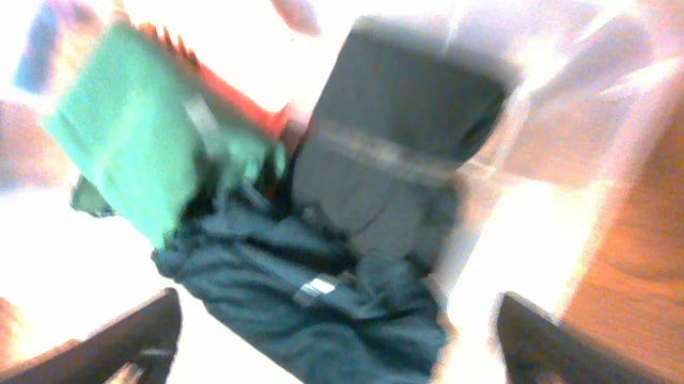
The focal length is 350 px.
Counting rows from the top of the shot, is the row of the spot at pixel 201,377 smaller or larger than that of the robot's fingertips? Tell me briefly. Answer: The row number is larger for the spot at pixel 201,377.
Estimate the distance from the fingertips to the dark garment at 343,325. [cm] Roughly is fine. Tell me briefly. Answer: Roughly 13 centimeters.
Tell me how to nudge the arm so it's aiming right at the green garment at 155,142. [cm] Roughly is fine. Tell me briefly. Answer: Translate 13 centimeters to the left and 0 centimeters up.
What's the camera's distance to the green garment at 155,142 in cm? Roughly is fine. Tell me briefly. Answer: It's roughly 24 centimeters from the lens.
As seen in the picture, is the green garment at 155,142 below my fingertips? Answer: No.
